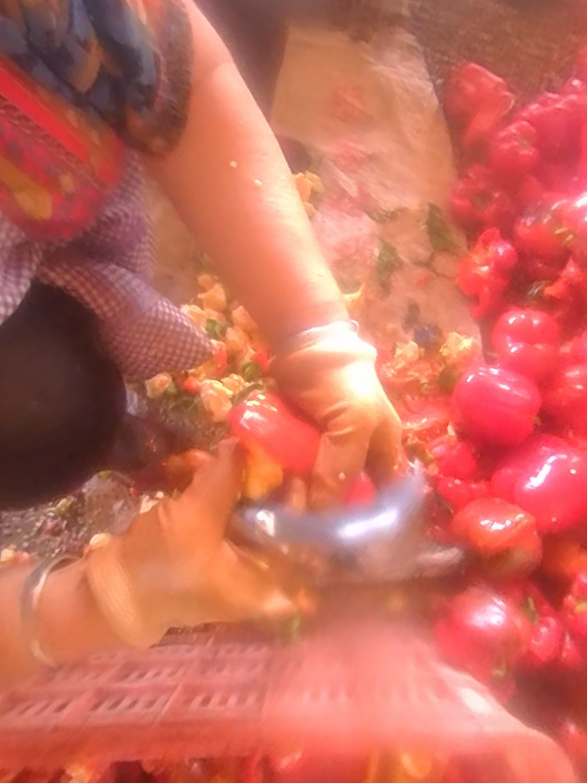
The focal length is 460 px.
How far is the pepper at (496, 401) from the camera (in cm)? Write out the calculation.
Opposite edges: (450, 403), (541, 403)
Actual size ≈ 12.0 cm
Apparent size = 541 − 450 = 91 px
Distance from the camera = focal length × actual size ÷ apparent size = 460 × 12.0 ÷ 91 = 60.7 cm
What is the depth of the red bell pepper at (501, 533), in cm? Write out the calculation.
Opposite edges: (452, 535), (539, 535)
Actual size ≈ 10.5 cm
Apparent size = 539 − 452 = 87 px
Distance from the camera = focal length × actual size ÷ apparent size = 460 × 10.5 ÷ 87 = 55.5 cm
